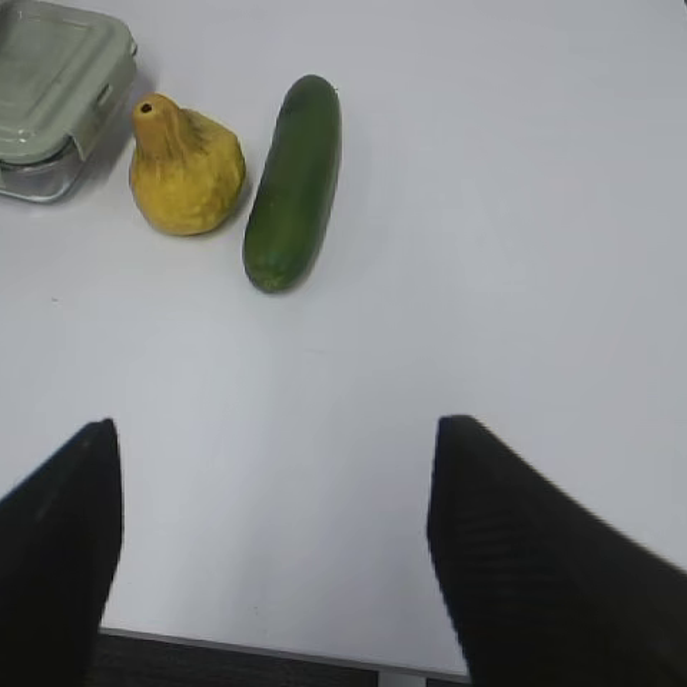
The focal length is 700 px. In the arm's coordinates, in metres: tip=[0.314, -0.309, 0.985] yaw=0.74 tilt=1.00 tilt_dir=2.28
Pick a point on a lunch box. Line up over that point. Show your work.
Lunch box: pixel (22, 99)
Going straight down, the gripper lands at: (244, 649)
Offset right in the image ≈ -0.132 m
Offset up in the image ≈ 0.284 m
Image right, in the arm's axes = (cos(yaw), sin(yaw)) = (cos(0.74), sin(0.74)) = (0.738, 0.674)
Image up, in the arm's axes = (-sin(yaw), cos(yaw)) = (-0.674, 0.738)
Move = offset right * image right + offset up * image up = -0.132 * (0.738, 0.674) + 0.284 * (-0.674, 0.738) = (-0.289, 0.121) m
New position = tip + move = (0.314, -0.309) + (-0.289, 0.121) = (0.025, -0.188) m
Length of the move = sqrt((-0.289)^2 + 0.121^2) = 0.313 m
Lined up before the move (within 0.02 m)? 0.313 >= 0.02, so no
